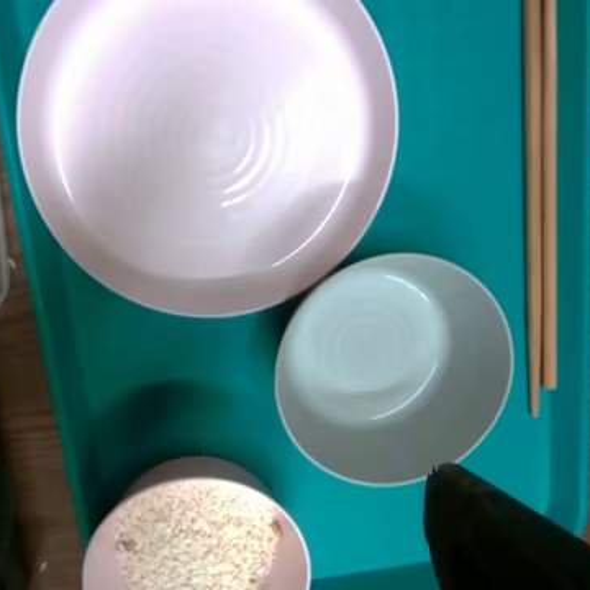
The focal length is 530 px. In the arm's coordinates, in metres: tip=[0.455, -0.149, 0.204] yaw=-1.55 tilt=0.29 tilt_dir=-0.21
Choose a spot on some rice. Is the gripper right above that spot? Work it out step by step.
Rice: at (199, 531)
Where the gripper would land: (194, 297)
Offset right in the image ≈ 0.003 m
Offset up in the image ≈ -0.142 m
Image right, in the arm's axes = (cos(yaw), sin(yaw)) = (cos(-1.55), sin(-1.55)) = (0.021, -1.000)
Image up, in the arm's axes = (-sin(yaw), cos(yaw)) = (1.000, 0.021)
Move = offset right × image right + offset up × image up = 0.003 × (0.021, -1.000) + (-0.142) × (1.000, 0.021) = (-0.142, -0.006) m
Target = tip + move = (0.455, -0.149) + (-0.142, -0.006) = (0.313, -0.155) m
Length of the move = √((-0.142)² + (-0.006)²) = 0.142 m
Lined up (within 0.02 m)? 0.142 ≥ 0.02, so no
